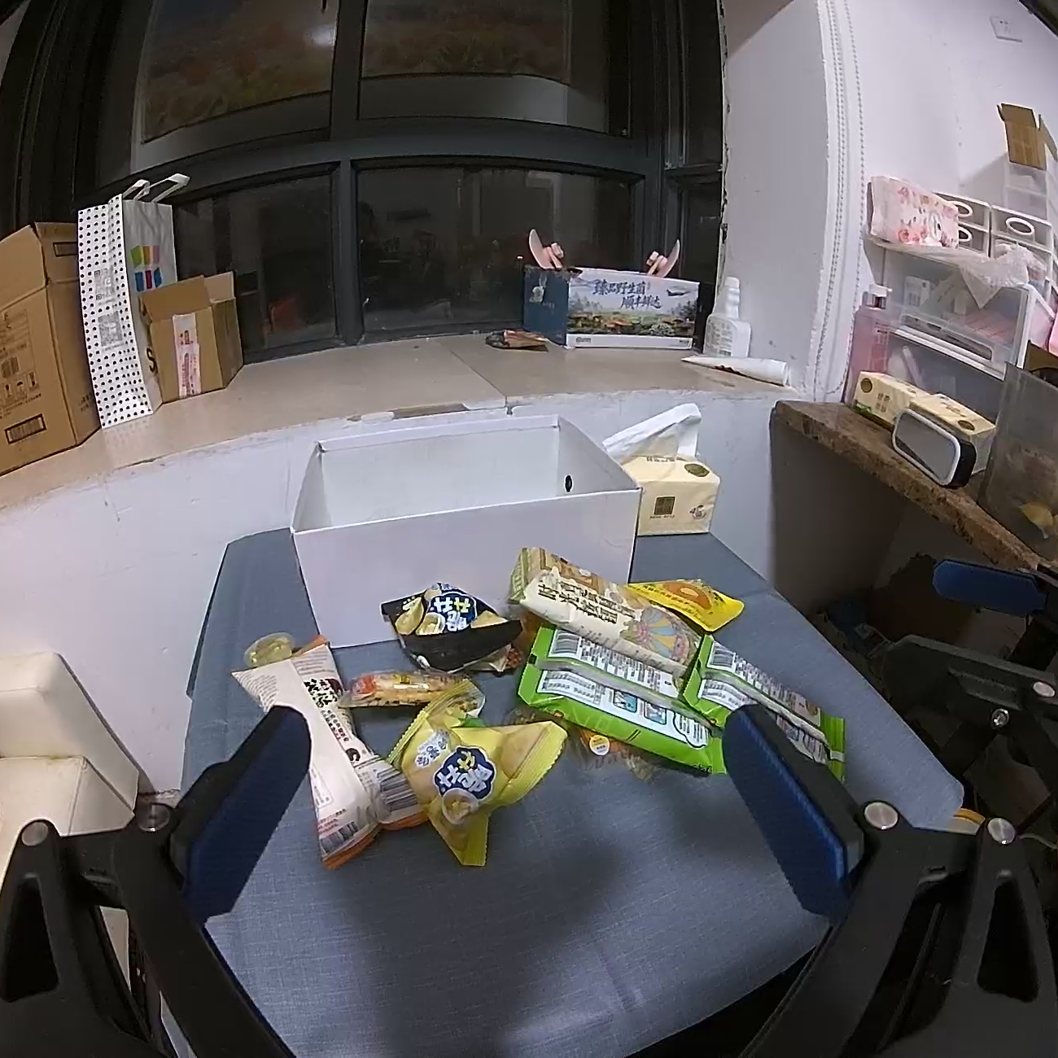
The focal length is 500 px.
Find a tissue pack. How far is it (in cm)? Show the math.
Position in the image: (681, 490)
Edges: (670, 456), (674, 534)
Size in pixels = √((674 − 670)² + (534 − 456)²) = 78 px
Actual size ≈ 9.2 cm
Depth = focal length × actual size / size in pixels = 500 × 9.2 / 78 = 59.0 cm
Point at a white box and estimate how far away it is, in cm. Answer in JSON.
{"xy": [391, 526], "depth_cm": 36.8}
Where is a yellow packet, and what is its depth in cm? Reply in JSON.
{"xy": [464, 773], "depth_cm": 26.4}
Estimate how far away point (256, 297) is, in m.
0.861
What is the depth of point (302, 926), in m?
0.218
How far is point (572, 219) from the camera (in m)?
0.980
